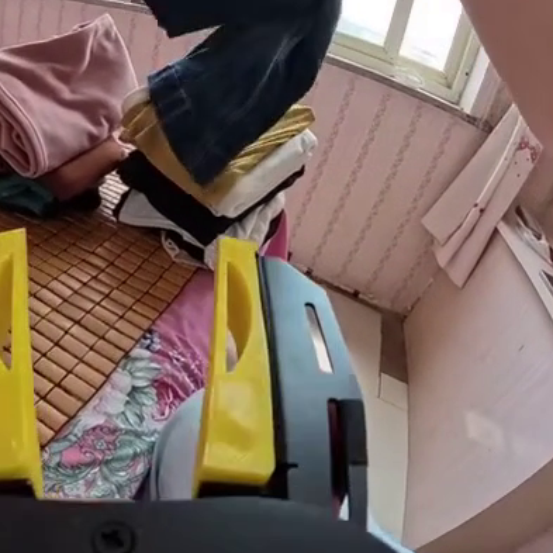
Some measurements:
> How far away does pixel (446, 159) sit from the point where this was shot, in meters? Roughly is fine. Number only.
1.70
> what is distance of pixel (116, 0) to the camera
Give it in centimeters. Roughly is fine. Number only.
154
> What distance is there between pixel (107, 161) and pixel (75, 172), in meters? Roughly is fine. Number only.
0.09
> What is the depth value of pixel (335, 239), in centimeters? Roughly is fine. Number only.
200
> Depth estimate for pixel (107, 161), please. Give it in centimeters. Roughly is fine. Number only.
76
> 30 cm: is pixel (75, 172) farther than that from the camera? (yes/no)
Yes.
